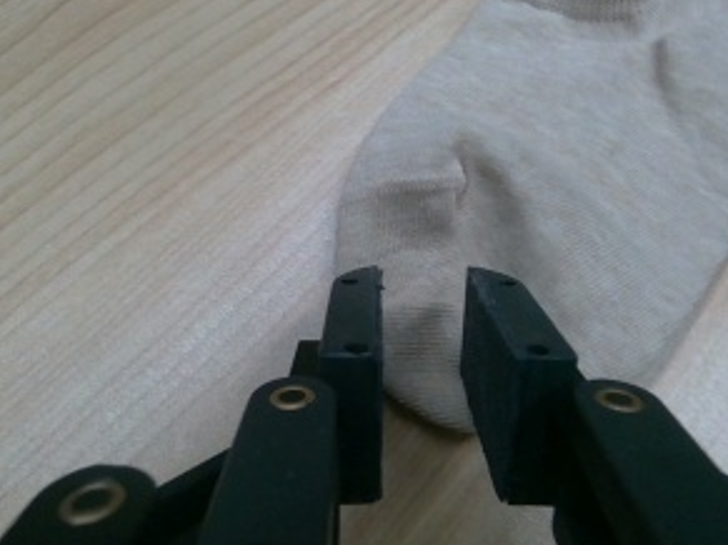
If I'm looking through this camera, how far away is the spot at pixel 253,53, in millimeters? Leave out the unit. 149
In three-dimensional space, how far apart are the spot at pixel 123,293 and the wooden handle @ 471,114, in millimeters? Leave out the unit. No wooden handle in view
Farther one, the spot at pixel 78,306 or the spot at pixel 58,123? spot at pixel 58,123
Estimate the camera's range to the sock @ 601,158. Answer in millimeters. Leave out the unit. 114
